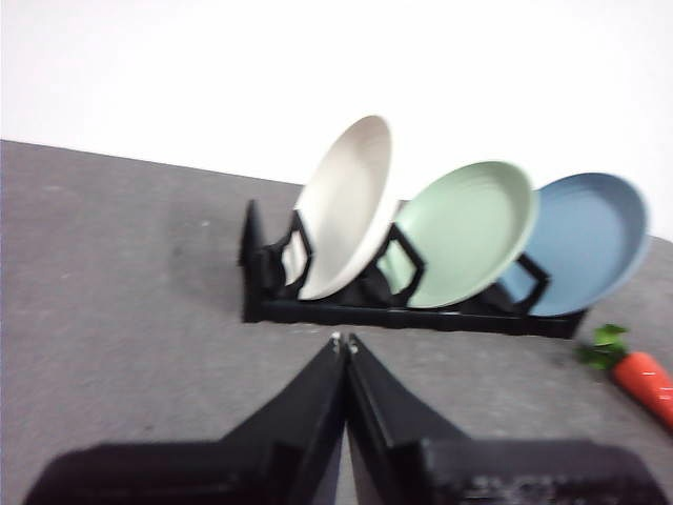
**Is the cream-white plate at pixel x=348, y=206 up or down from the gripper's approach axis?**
Down

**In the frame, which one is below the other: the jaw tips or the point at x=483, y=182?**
The jaw tips

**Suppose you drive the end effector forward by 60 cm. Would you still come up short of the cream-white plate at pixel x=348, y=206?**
No

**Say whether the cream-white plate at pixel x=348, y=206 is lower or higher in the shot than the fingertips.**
Higher

